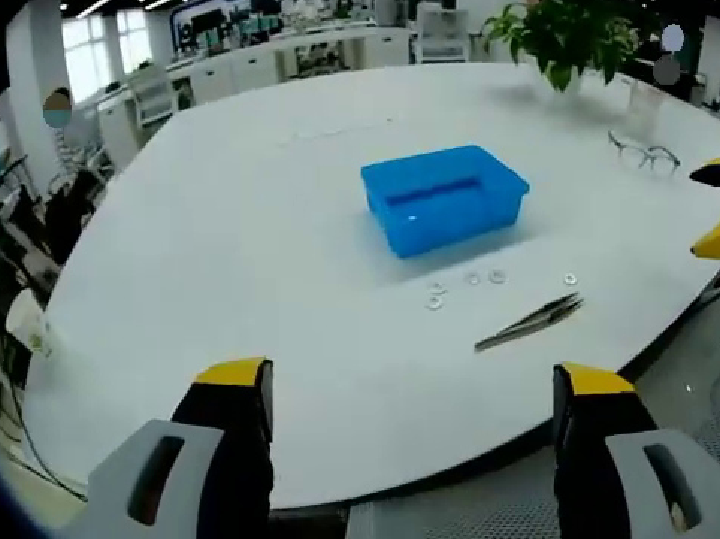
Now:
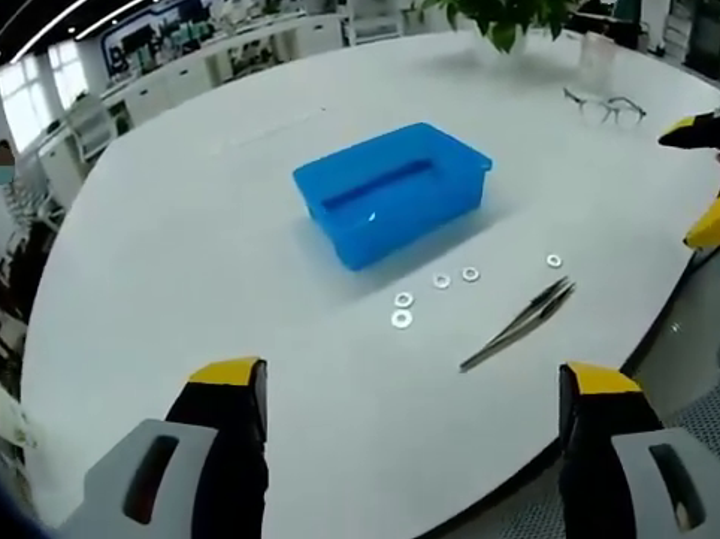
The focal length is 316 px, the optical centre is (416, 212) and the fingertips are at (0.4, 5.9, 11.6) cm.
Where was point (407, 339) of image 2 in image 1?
[435, 320]
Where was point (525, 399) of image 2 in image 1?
[525, 380]
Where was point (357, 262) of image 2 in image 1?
[404, 252]
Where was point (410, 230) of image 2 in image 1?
[452, 234]
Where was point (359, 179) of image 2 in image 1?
[416, 185]
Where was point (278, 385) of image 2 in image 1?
[317, 343]
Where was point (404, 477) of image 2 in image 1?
[410, 432]
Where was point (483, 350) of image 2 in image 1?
[496, 336]
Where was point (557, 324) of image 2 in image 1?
[563, 328]
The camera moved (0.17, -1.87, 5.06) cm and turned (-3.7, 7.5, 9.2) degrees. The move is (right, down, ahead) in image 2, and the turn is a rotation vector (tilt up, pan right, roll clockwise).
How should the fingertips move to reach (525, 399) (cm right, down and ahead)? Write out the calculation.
In image 1: (525, 380)
Lens distortion: too large to triangulate
Estimated depth ≈ 17.8 cm
Right of the camera ≈ 7.3 cm
Down from the camera ≈ 12.6 cm
Offset = (right, down, depth) - fingertips = (7.3, 12.6, 17.8) - (0.4, 5.9, 11.6) = (6.9, 6.7, 6.2) cm
Between the fingers? no
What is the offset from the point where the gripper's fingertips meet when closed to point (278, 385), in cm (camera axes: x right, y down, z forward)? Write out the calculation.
In image 1: (317, 343)
Lens distortion: too large to triangulate
Estimated depth ≈ 19.0 cm
Right of the camera ≈ -10.1 cm
Down from the camera ≈ 12.7 cm
Offset = (right, down, depth) - fingertips = (-10.1, 12.7, 19.0) - (0.4, 5.9, 11.6) = (-10.5, 6.8, 7.4) cm
Between the fingers? no
